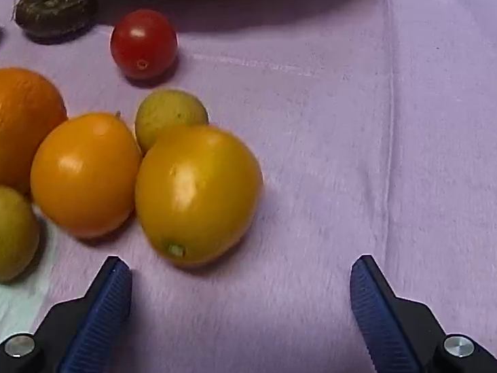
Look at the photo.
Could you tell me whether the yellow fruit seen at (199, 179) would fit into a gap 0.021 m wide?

No.

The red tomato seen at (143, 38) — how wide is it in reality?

0.027 m.

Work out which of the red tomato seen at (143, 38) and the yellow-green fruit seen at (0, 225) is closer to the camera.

The yellow-green fruit.

